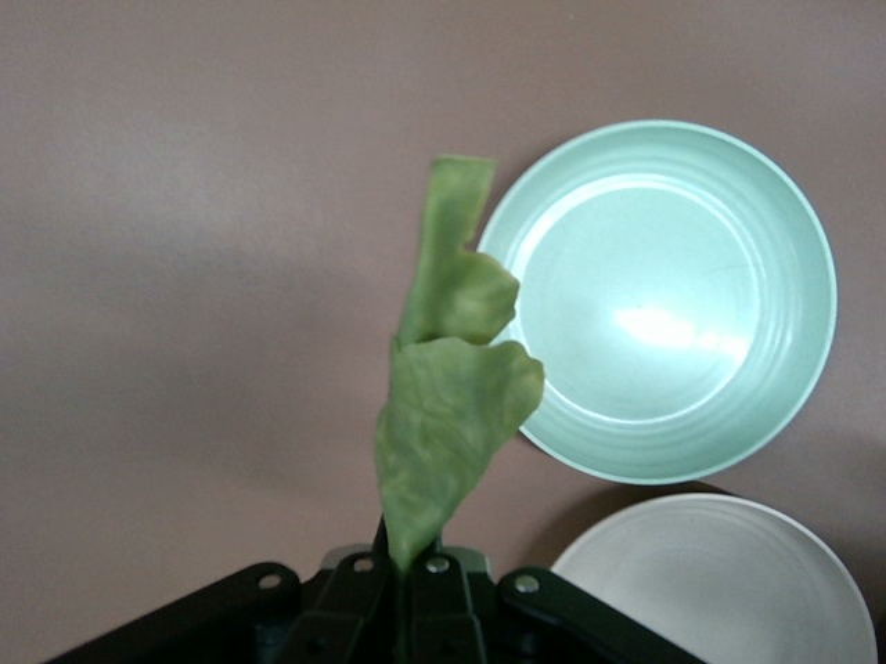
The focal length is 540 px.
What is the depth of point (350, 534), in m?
0.33
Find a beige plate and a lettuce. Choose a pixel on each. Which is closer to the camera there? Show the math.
Beige plate: pixel (727, 588), depth ~ 32.1 cm
Lettuce: pixel (446, 401), depth ~ 12.2 cm
Compare the depths: 12.2 < 32.1
Closer to the camera: lettuce
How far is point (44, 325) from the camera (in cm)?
32.8
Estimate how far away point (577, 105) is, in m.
0.31
